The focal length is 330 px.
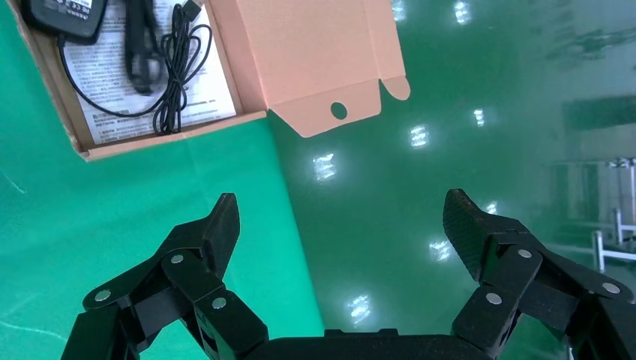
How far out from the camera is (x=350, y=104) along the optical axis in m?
0.440

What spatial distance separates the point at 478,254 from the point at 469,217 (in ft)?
0.048

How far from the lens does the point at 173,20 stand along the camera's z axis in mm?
347

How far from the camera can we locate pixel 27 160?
0.945 feet

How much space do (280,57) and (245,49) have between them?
0.133 ft

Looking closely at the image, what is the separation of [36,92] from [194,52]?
5.95 inches

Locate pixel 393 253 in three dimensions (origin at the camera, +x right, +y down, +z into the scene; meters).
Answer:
(0.135, 0.128, 0.602)

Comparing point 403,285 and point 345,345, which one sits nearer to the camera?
point 345,345

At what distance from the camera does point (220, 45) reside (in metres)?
0.380

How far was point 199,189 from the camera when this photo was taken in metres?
0.379

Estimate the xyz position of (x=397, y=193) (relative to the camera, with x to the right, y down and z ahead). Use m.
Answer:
(0.143, 0.019, 0.609)

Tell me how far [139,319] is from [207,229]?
0.035 m

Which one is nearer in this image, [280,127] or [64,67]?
[64,67]

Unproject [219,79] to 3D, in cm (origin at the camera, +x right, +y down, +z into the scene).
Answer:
(-11.8, -12.2, 38.3)

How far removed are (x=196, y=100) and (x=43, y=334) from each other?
0.887 feet

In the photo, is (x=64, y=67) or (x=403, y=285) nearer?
(x=64, y=67)

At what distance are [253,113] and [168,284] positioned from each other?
287mm

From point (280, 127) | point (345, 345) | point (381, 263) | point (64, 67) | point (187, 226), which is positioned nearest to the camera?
point (345, 345)

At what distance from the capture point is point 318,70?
0.408m

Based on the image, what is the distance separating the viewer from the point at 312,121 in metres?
0.405

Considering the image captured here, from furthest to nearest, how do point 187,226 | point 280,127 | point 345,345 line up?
point 280,127
point 187,226
point 345,345

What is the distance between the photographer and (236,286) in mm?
409

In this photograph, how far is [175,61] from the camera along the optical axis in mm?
349
